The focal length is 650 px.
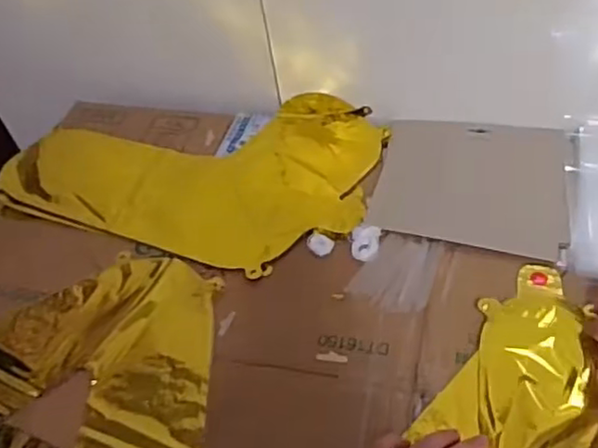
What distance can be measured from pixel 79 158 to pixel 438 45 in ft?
1.421

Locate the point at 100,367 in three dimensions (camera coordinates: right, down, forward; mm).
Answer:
(-172, 127, 603)

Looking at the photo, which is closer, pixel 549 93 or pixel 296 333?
pixel 296 333

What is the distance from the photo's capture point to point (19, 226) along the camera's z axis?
2.377 feet

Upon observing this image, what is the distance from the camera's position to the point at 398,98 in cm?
74.8

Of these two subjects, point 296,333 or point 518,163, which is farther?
point 518,163

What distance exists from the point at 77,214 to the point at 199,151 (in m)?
0.153

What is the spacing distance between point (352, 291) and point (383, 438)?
0.490 feet

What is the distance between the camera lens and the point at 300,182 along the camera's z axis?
28.86 inches

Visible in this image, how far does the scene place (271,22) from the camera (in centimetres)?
71.1

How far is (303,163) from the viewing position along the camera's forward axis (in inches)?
29.79

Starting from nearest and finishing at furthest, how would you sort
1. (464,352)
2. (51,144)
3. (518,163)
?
(464,352) < (518,163) < (51,144)

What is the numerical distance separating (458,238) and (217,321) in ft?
0.807

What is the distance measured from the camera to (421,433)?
526mm

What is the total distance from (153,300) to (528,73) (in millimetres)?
477

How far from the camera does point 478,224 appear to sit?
0.639 metres

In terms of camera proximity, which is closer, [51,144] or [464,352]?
[464,352]

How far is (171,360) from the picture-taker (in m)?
0.596

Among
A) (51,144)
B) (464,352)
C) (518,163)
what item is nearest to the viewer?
(464,352)

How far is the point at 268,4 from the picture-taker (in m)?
0.694

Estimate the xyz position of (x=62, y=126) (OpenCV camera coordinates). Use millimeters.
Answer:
(-282, -120, 827)

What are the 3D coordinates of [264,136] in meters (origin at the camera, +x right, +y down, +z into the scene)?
(-0.037, -0.105, 0.785)

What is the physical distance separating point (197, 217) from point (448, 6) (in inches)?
13.74
